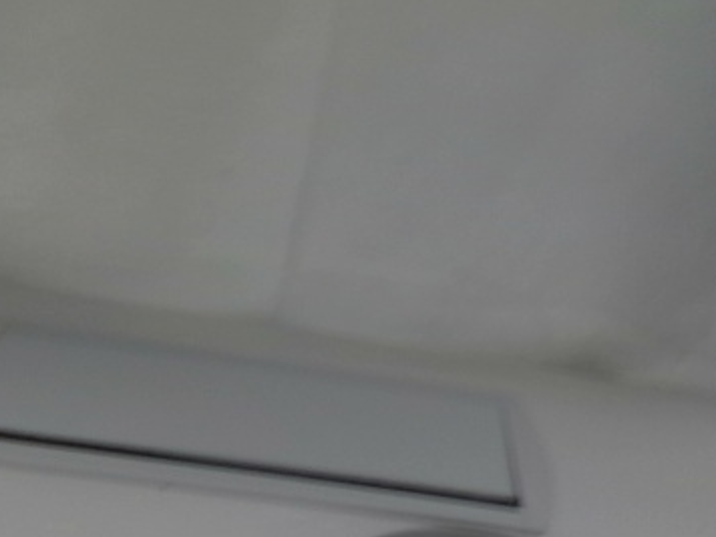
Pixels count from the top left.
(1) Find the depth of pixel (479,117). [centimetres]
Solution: 52.1 centimetres
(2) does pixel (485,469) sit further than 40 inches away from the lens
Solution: Nope
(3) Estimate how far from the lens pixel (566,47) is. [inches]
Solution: 19.5 inches
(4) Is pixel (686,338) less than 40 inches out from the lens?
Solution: Yep
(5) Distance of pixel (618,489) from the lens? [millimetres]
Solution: 503 millimetres
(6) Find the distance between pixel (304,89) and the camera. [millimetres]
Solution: 515 millimetres
